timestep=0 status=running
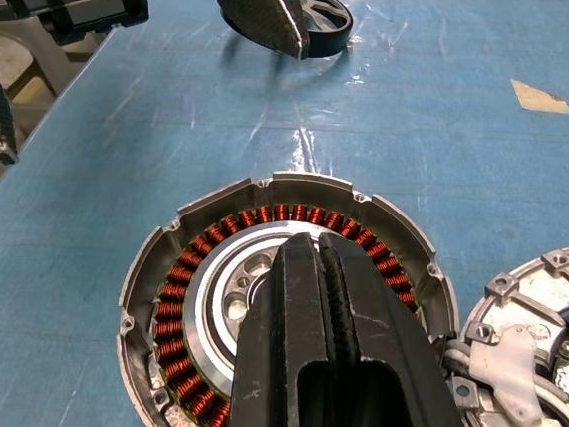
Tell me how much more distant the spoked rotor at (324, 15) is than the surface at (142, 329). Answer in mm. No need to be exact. The range offset of the spoked rotor at (324, 15) beyond the surface at (142, 329) is 140 millimetres.
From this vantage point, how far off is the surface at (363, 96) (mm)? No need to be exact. Measured from the camera, the surface at (363, 96) is 229 millimetres away.
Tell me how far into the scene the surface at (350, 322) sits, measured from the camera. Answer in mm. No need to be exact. The distance between the lens and the surface at (350, 322) is 65 millimetres.
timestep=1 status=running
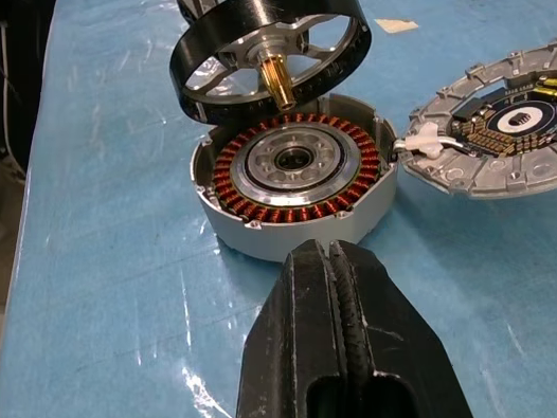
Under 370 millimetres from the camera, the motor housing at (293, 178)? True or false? true
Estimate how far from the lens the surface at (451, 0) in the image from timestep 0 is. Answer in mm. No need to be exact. Relative to the camera, the surface at (451, 0) in the image from timestep 0 sits at a depth of 305 millimetres.
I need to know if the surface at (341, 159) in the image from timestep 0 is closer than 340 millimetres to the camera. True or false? true
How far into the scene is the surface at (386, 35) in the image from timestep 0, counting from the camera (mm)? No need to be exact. The distance between the lens and the surface at (386, 35) in the image from timestep 0 is 272 millimetres.
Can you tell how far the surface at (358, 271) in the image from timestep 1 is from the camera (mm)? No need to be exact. The surface at (358, 271) in the image from timestep 1 is at a depth of 79 millimetres.
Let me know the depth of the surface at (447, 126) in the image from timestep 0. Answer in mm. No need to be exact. Measured from the camera, the surface at (447, 126) in the image from timestep 0 is 212 millimetres away.
